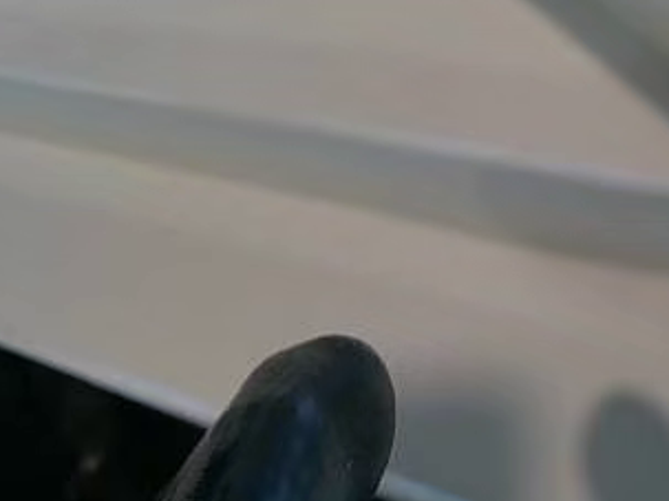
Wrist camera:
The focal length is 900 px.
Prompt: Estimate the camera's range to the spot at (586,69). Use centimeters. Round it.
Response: 16 cm.

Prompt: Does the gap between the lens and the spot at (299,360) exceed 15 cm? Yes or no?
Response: No.

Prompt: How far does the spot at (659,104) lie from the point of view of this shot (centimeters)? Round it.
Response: 15 cm.

